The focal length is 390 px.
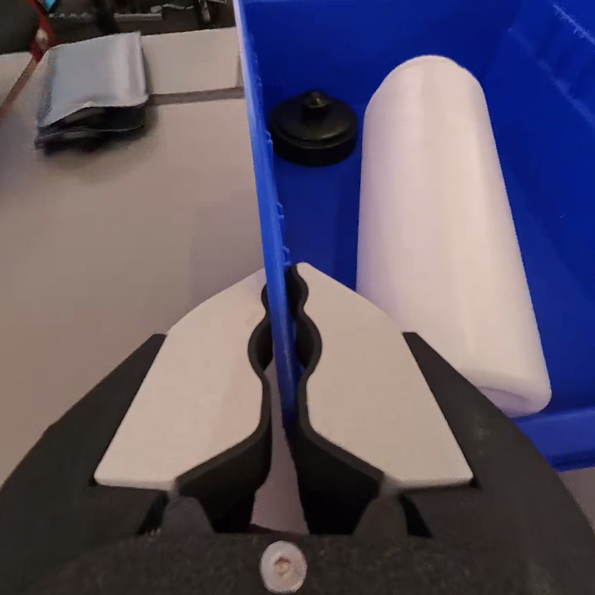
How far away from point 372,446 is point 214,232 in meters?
0.278

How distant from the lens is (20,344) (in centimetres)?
27.1

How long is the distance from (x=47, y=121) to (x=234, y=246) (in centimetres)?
23.9

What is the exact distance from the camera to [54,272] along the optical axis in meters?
0.307

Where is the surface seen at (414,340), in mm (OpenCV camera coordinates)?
(28, 10, 93)

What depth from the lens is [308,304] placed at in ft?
0.344

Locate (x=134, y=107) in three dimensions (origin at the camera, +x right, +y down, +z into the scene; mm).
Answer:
(-162, -188, 379)

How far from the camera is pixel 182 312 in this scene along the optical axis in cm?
28.0

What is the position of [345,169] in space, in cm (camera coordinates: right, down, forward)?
(3.3, -9.0, 27.3)

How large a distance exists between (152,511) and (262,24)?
0.291m

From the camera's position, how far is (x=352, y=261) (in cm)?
23.3

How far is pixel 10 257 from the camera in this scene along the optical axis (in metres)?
0.319

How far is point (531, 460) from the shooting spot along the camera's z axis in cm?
6.7

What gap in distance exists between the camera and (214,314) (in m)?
0.101

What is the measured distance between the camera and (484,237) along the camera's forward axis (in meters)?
0.161
